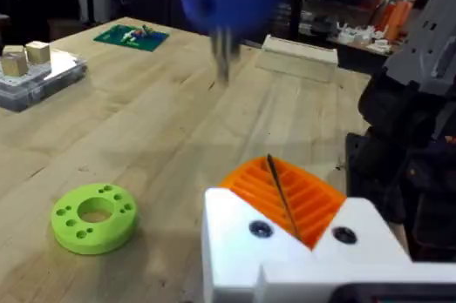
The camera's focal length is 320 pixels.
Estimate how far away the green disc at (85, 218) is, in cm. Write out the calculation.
Real span ~ 8.4 cm
Endpoints: (51, 218), (136, 218)
Span in the image = 136 - 51 = 85 px
Depth = focal length * real span / span in the image = 320 * 8.4 / 85 = 31.6 cm
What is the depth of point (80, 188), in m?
0.357
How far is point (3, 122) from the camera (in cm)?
47.7
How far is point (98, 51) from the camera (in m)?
0.755
